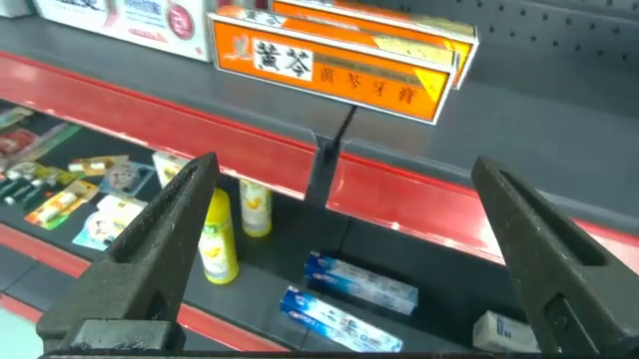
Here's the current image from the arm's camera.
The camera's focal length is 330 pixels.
The physical length of the orange box near (346, 65) comes to roughly 0.191 m.
In camera coordinates, the yellow bottle near (258, 230) has a depth of 0.640 m.
Measured across, the orange box near (346, 65) comes to 0.051 m.
The distance between the camera and the orange box near (346, 65) comes out to 0.246 m.
